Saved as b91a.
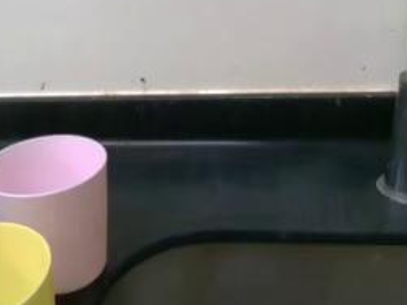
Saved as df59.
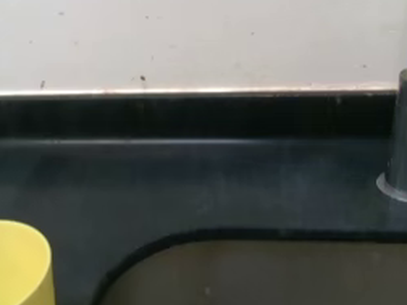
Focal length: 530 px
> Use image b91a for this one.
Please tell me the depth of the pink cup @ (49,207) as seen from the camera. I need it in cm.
~28.0 cm
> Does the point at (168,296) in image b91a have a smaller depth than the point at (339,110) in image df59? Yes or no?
Yes
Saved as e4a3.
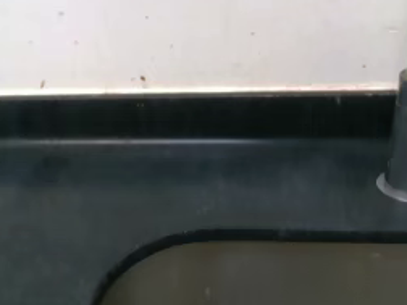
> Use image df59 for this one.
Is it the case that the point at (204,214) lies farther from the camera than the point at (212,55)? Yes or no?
No
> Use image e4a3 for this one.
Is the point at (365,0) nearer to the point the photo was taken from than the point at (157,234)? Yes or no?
No
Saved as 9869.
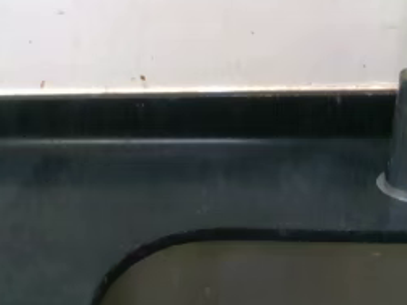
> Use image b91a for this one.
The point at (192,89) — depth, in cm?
~48.0 cm
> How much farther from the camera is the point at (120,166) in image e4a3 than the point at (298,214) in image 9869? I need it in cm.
6.6 cm
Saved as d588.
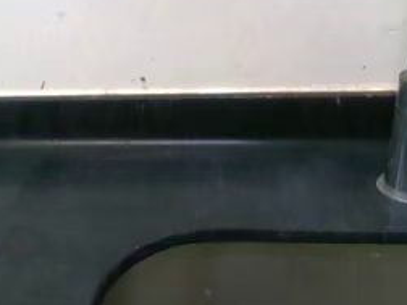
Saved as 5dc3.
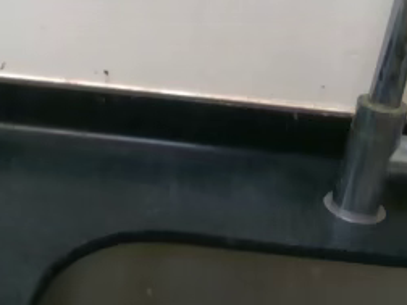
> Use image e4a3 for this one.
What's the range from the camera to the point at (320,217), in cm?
~37.1 cm
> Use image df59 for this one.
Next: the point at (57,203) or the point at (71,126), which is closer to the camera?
The point at (57,203)
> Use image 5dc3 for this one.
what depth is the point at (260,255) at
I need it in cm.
~36.0 cm
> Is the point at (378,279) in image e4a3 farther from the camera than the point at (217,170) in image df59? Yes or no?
No
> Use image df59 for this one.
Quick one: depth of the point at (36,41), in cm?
~46.8 cm
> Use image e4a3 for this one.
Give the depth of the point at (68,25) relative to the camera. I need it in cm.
~46.0 cm
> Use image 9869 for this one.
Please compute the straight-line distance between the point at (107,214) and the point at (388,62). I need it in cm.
~27.2 cm
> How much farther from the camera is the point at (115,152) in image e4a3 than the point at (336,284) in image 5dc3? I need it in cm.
9.8 cm
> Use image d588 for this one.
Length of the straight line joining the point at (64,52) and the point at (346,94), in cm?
~25.2 cm
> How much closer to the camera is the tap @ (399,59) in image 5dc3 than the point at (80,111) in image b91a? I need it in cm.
11.0 cm
